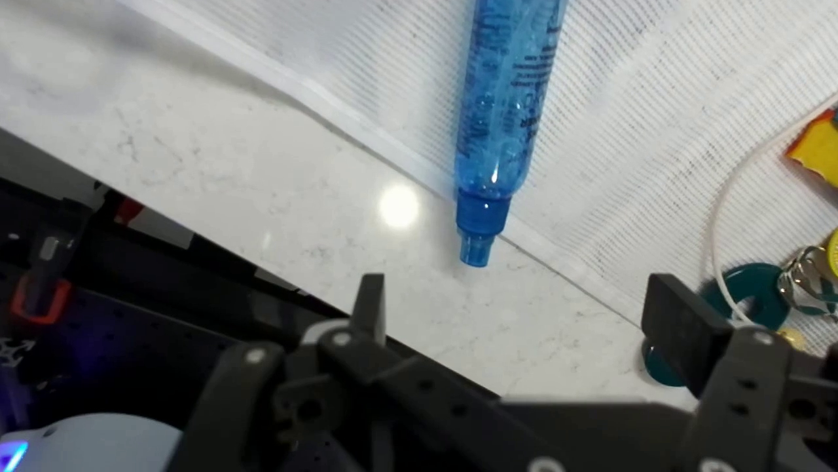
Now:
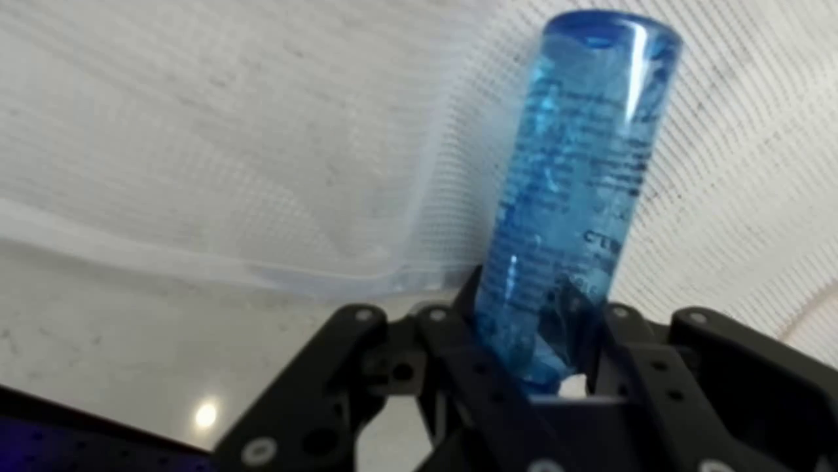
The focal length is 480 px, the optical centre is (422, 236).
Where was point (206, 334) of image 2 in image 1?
[281, 153]
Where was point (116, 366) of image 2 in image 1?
[210, 179]
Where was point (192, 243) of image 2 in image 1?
[277, 62]
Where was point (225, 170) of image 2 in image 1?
out of view
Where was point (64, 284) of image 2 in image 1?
[180, 96]
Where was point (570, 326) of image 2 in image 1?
moved
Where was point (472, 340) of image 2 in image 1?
on the gripper
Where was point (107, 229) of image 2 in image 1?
[215, 46]
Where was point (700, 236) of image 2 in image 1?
[683, 77]
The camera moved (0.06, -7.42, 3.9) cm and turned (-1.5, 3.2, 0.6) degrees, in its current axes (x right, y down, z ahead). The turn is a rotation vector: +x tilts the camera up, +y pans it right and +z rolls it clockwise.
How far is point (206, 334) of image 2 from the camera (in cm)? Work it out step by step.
In image 1: (281, 153)
Lens distortion: small
Without the rotation = (281, 153) rotated by (1.5, -3.2, -0.6) degrees = (250, 140)
Disparity in y = 140 − 334 = -194 px
Pixels from centre = 140 − 236 = -96 px
Depth = (focal length × move down − pixels from centre × move ahead) / disparity = (480 × (-7.42) − (-96) × 3.9) / (-194) = (-3561.6 − (-374.4)) / (-194) = -3187.2 / (-194) = 16.4 cm
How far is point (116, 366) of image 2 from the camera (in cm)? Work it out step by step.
In image 1: (210, 179)
Lens distortion: small
Without the rotation = (210, 179) rotated by (1.5, -3.2, -0.6) degrees = (176, 167)
Disparity in y = 167 − 366 = -199 px
Pixels from centre = 167 − 236 = -69 px
Depth = (focal length × move down − pixels from centre × move ahead) / disparity = (480 × (-7.42) − (-69) × 3.9) / (-199) = (-3561.6 − (-269.1)) / (-199) = -3292.5 / (-199) = 16.5 cm
